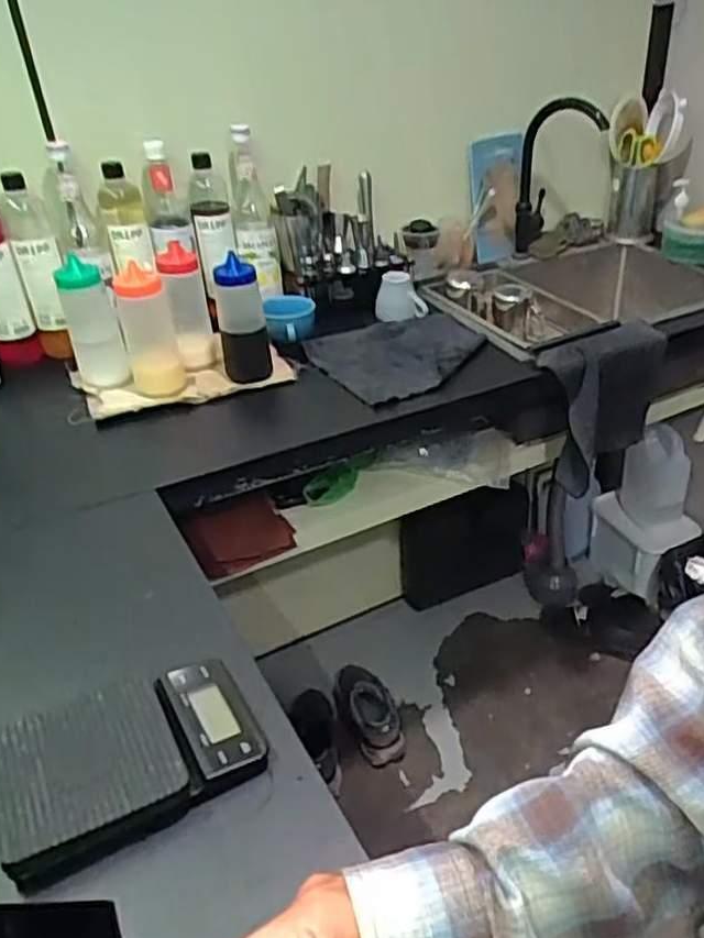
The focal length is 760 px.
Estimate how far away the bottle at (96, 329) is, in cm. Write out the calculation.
Edge pixels: (69, 253), (105, 389)
True size ~ 20.4 cm
Size in pixels = sqrt((105 - 69)**2 + (389 - 253)**2) = 141 px
Distance from the camera = focal length * true size / size in pixels = 760 * 20.4 / 141 = 110.0 cm
